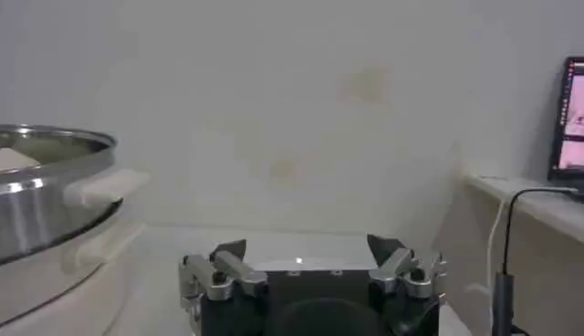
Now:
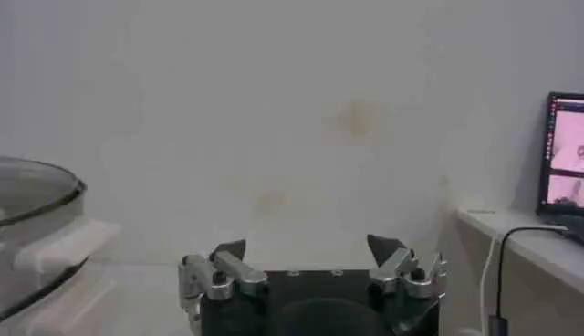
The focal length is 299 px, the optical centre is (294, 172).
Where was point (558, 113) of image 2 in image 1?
[575, 78]
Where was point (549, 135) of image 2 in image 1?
[565, 100]
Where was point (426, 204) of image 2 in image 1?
[437, 169]
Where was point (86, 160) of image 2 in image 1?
[108, 125]
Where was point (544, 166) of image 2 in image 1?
[557, 132]
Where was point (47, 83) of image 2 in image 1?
[70, 50]
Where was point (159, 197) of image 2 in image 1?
[178, 162]
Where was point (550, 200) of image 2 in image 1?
[562, 165]
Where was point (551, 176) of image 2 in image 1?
[564, 142]
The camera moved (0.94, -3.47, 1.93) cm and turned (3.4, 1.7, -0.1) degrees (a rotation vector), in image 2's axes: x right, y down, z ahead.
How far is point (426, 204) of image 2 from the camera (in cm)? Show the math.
Match in image 1: (437, 169)
Lens distortion: small
With the camera's turn undone = (437, 169) rotated by (-3.4, -1.7, 0.1) degrees = (426, 187)
Parallax in y = 187 - 204 = -17 px
Pixels from centre = 187 - 172 = 15 px
Depth = (focal length * move down - pixels from centre * move ahead) / parallax = (299 * (-3.47) - 15 * 1.93) / (-17) = (-1037.53 - 28.95) / (-17) = -1066.48 / (-17) = 62.7 cm
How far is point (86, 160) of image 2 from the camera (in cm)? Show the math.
Match in image 1: (108, 125)
Lens distortion: small
With the camera's turn undone = (108, 125) rotated by (-3.4, -1.7, 0.1) degrees = (97, 142)
Parallax in y = 142 - 160 = -18 px
Pixels from centre = 142 - 172 = -30 px
Depth = (focal length * move down - pixels from centre * move ahead) / parallax = (299 * (-3.47) - (-30) * 1.93) / (-18) = (-1037.53 - (-57.9)) / (-18) = -979.63 / (-18) = 54.4 cm
